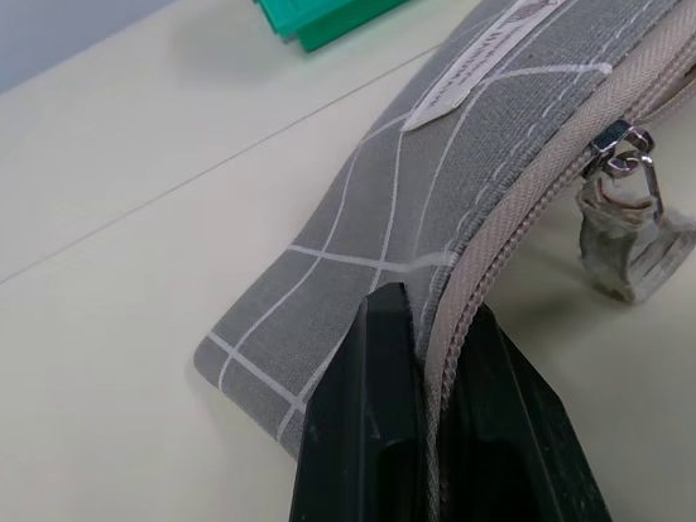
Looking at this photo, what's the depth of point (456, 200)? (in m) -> approximately 0.079 m
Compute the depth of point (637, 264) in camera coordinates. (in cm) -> approximately 11.1 cm
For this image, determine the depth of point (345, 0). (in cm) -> approximately 28.0 cm
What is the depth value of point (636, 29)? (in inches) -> approximately 2.9 in
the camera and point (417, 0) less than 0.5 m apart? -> yes
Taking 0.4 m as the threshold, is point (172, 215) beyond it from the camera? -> no
